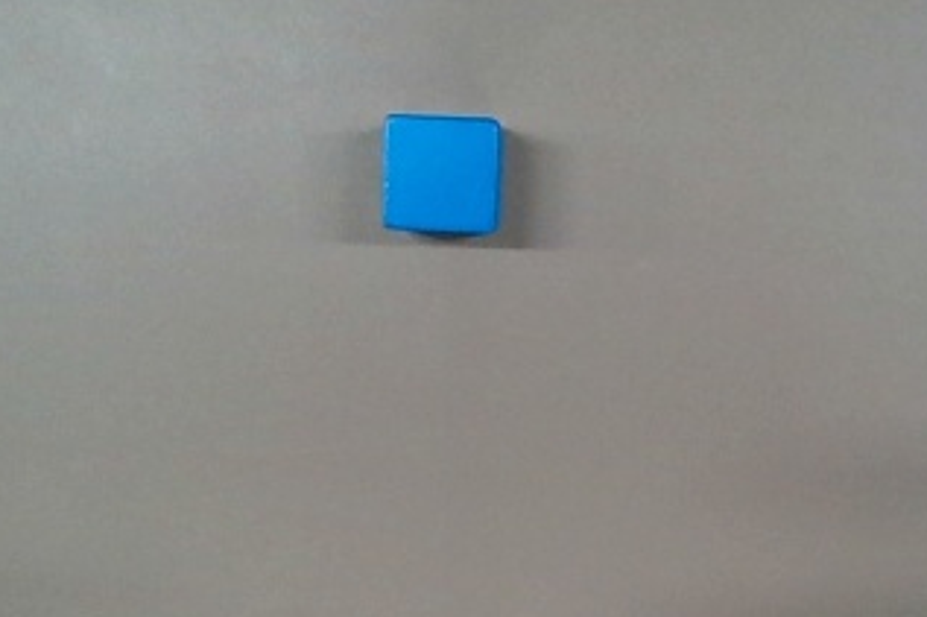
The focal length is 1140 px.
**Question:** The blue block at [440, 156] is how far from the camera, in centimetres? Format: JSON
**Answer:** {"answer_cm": 48.4}

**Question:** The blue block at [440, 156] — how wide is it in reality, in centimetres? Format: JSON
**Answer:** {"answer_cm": 4.9}

